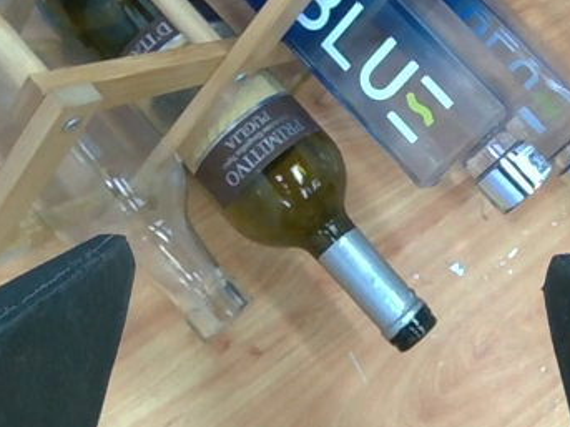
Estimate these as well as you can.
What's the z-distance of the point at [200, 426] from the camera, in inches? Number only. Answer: 17.8
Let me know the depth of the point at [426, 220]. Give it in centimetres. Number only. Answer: 48.9
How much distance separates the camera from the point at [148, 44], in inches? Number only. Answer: 15.1
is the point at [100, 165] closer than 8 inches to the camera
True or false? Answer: False
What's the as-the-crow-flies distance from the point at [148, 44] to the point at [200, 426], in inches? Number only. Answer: 9.1
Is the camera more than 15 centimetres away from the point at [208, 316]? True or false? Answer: True
